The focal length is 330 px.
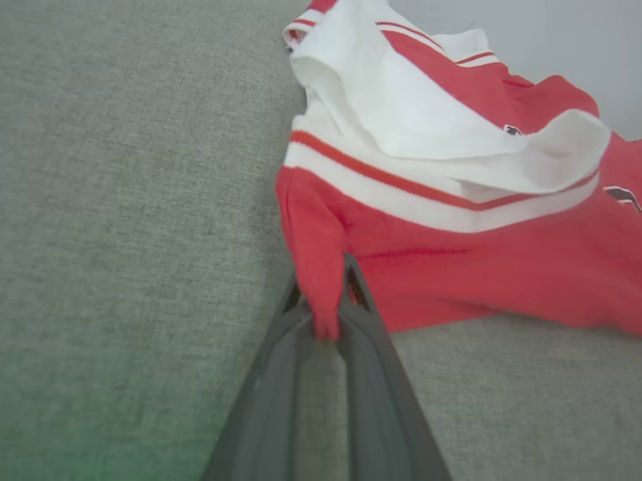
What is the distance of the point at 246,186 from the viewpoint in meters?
0.120

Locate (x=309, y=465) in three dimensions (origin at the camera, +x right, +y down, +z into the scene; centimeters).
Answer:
(-0.3, 6.1, 8.3)

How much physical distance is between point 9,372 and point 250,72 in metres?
0.147

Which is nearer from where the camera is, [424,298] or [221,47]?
[424,298]

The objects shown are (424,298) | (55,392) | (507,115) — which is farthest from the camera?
(507,115)

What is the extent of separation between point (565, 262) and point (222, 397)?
16.0cm

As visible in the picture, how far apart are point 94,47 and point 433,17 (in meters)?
0.478

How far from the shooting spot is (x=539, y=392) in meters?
0.119

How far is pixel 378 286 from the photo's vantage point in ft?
0.371

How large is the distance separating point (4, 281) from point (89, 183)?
0.036m

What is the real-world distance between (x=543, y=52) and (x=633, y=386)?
0.552 m

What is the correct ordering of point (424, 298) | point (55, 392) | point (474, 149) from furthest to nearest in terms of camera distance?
point (474, 149), point (424, 298), point (55, 392)

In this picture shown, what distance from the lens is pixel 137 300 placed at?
89mm

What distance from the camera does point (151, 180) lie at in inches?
4.28

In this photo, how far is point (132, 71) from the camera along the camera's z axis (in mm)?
132

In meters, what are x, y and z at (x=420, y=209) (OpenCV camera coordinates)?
(0.039, -0.012, 0.126)

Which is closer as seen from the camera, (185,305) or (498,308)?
(185,305)

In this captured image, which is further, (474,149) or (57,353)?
(474,149)

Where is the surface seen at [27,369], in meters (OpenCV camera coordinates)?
(-0.070, 0.031, 0.073)

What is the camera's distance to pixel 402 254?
12.4cm

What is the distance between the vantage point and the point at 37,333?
0.254ft

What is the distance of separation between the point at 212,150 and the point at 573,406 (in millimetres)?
174

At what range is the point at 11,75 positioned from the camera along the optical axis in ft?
0.371
